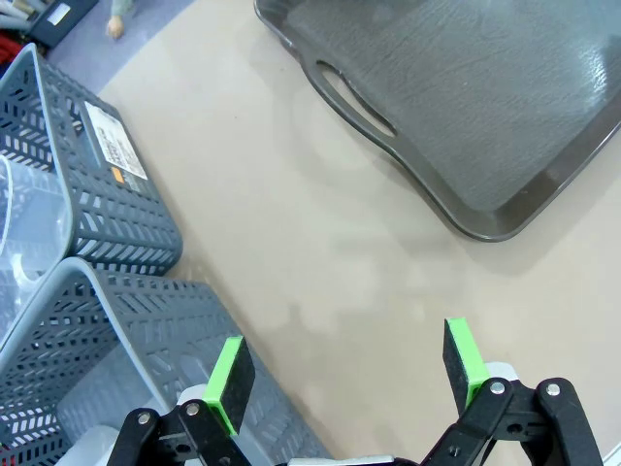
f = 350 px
Input: Of the spot at pixel (194, 84) and the spot at pixel (530, 120), which lies nearer to the camera?
Output: the spot at pixel (530, 120)
Input: Tell me the distance from the viewpoint to the spot at pixel (408, 98). Measure in meters.
Output: about 0.243 m
Input: What depth does the camera see the counter at (320, 263) at (meters)?
Output: about 0.251 m
